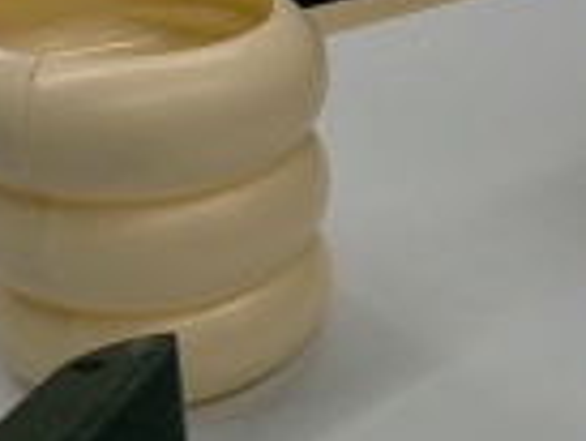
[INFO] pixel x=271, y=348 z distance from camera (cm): 26.3
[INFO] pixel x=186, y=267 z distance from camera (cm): 23.7
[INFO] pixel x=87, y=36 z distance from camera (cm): 29.5
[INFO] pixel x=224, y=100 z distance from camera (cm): 22.5
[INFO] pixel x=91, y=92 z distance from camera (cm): 21.6
